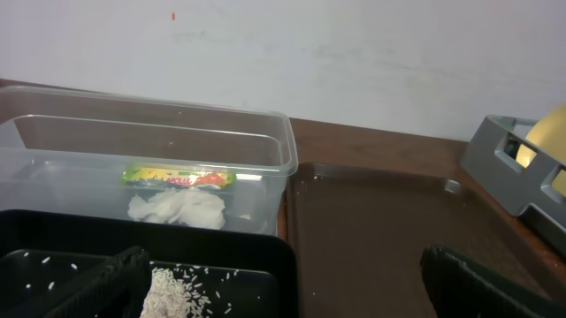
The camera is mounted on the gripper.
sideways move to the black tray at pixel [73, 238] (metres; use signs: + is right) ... -0.195
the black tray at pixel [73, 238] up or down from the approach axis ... down
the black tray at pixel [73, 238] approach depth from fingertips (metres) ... 0.132
